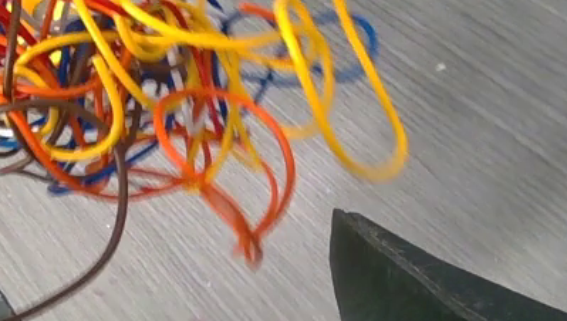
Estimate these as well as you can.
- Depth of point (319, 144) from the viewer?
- 299 millimetres
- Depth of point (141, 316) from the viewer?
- 349 millimetres
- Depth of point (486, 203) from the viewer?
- 268 millimetres
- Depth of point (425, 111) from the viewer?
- 277 millimetres
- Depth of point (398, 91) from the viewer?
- 282 millimetres
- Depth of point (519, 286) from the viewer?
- 263 millimetres
